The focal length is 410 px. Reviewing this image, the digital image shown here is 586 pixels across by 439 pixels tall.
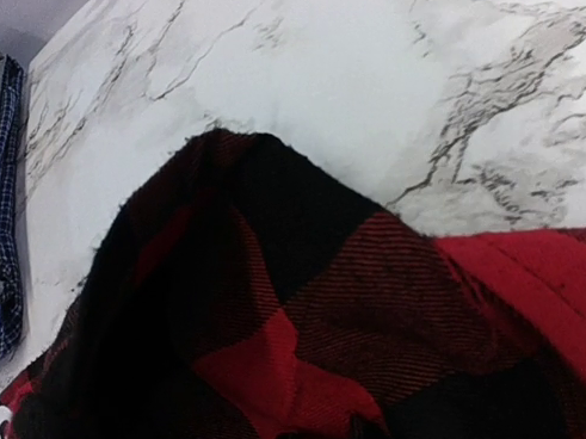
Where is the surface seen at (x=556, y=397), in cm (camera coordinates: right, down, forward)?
(5.8, 3.9, 7.1)

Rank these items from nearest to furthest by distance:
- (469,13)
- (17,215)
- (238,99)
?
1. (469,13)
2. (238,99)
3. (17,215)

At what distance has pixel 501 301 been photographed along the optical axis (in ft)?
0.250

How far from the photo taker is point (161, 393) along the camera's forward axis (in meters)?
0.112

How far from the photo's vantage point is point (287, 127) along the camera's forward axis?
0.128m

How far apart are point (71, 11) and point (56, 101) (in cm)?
10.3

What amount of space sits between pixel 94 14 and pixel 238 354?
0.233 metres

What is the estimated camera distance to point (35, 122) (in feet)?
0.727

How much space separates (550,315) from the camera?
2.64 inches

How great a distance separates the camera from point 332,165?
0.118 meters

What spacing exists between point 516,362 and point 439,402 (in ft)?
0.064

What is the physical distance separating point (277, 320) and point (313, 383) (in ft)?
0.061

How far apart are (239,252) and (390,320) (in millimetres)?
45

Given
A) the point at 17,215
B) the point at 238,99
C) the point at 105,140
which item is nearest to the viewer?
the point at 238,99

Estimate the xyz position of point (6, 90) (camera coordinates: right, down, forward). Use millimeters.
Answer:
(-195, -90, 225)

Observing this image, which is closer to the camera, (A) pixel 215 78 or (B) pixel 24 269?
(A) pixel 215 78

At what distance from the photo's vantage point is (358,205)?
97 millimetres

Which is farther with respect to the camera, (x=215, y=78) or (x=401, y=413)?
(x=215, y=78)

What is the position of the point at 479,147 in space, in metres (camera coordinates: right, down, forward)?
(0.048, -0.019, 0.099)

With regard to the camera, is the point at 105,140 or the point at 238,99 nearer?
the point at 238,99

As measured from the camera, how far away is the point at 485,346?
79 mm

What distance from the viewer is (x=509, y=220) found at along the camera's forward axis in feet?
0.300

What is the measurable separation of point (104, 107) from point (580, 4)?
0.200 meters
